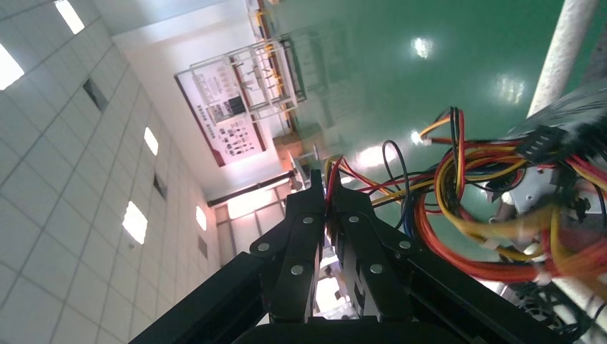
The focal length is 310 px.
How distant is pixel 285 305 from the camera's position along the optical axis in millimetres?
82

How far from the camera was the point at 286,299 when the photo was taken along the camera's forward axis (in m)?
0.084

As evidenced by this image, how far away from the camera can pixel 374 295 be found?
8.5cm
